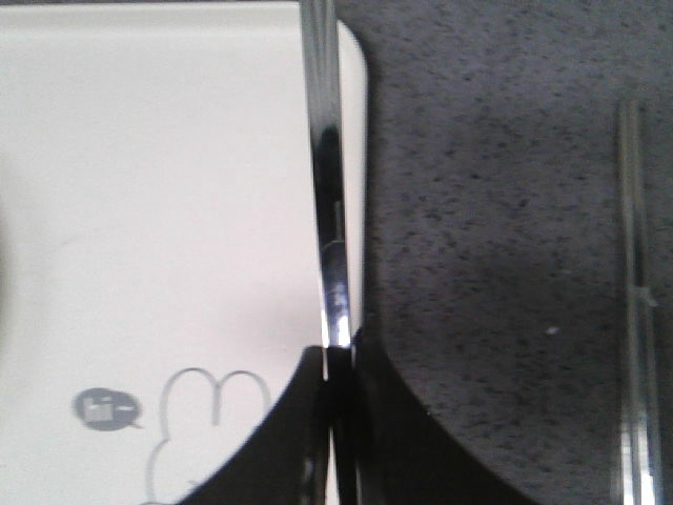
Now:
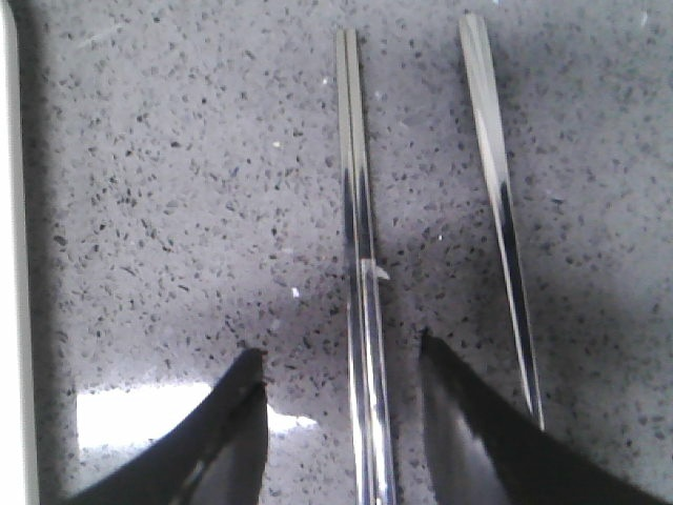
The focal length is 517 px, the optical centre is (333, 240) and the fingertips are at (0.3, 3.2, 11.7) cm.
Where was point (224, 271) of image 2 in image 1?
[509, 282]
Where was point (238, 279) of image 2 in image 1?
[520, 289]
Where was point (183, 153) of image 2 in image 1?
[481, 183]
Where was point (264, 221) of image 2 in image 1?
[547, 245]
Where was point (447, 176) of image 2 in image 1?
out of view
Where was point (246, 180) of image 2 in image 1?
[533, 210]
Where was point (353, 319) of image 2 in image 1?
[623, 335]
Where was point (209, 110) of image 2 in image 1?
[505, 153]
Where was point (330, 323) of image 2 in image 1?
[601, 336]
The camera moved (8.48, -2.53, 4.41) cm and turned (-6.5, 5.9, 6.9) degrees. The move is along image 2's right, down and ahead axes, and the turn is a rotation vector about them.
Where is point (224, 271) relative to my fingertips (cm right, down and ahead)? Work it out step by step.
Match in image 1: (509, 282)
Lens distortion: small
Without the rotation = (509, 282) rotated by (6.5, -5.9, -6.9) degrees = (452, 205)
Disparity in x = 452 − 224 = 228 px
Pixels from centre = 452 − 333 = 119 px
Depth = (focal length × move right − pixels from centre × move ahead) / disparity = (517 × 8.48 − 119 × 4.41) / 228 = (4384.16 − 524.79) / 228 = 3859.37 / 228 = 16.9 cm
Right of the camera = (x − centre x) × depth / focal length = (224 − 333) × 16.9 / 517 = -3.6 cm
Down from the camera = (y − centre y) × depth / focal length = (271 − 240) × 16.9 / 517 = 1.0 cm
Offset = (right, down, depth) − fingertips = (-3.6, 1.0, 16.9) − (0.3, 3.2, 11.7) = (-3.9, -2.2, 5.2) cm
Between the fingers? no
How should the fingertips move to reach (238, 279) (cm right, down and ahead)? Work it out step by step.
Match in image 1: (520, 289)
Lens distortion: small
Without the rotation = (520, 289) rotated by (6.5, -5.9, -6.9) degrees = (462, 211)
Disparity in x = 462 − 238 = 224 px
Pixels from centre = 462 − 333 = 129 px
Depth = (focal length × move right − pixels from centre × move ahead) / disparity = (517 × 8.48 − 129 × 4.41) / 224 = (4384.16 − 568.89) / 224 = 3815.27 / 224 = 17.0 cm
Right of the camera = (x − centre x) × depth / focal length = (238 − 333) × 17.0 / 517 = -3.1 cm
Down from the camera = (y − centre y) × depth / focal length = (279 − 240) × 17.0 / 517 = 1.3 cm
Offset = (right, down, depth) − fingertips = (-3.1, 1.3, 17.0) − (0.3, 3.2, 11.7) = (-3.4, -1.9, 5.3) cm
Between the fingers? no
